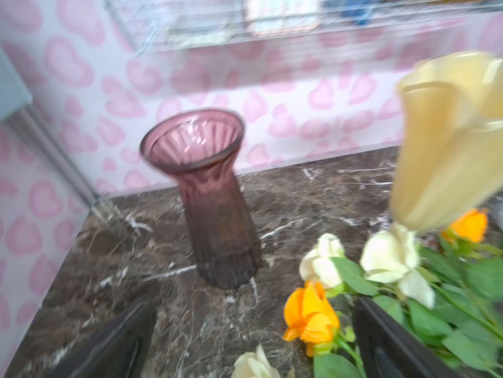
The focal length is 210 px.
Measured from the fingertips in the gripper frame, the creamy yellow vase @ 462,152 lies 178 mm to the right, 33 mm up and 110 mm forward.
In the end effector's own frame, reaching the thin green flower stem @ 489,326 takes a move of 254 mm to the right, 136 mm down and 77 mm forward.
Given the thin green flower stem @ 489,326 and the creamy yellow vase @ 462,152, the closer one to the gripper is the creamy yellow vase.
